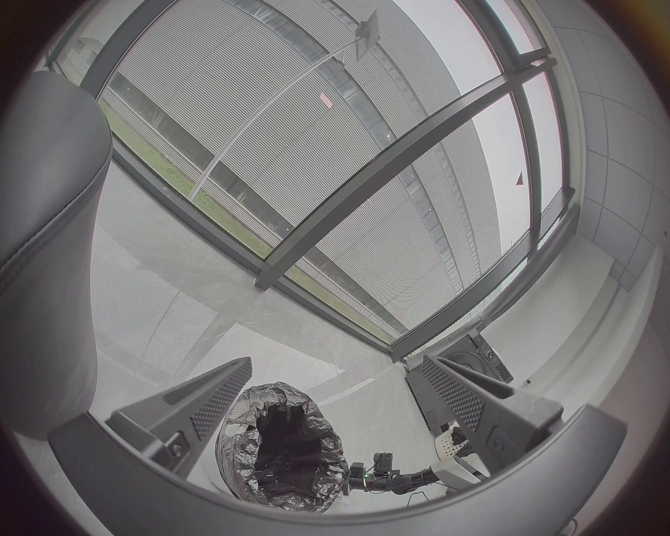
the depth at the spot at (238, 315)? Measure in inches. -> Around 24.9 in
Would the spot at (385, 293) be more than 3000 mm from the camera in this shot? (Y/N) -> N
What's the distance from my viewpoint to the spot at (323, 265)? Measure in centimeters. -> Around 102.6 cm
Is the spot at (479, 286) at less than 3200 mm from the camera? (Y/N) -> Y
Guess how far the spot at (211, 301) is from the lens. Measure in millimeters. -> Around 569 mm
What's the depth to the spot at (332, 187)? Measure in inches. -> Around 31.3 in
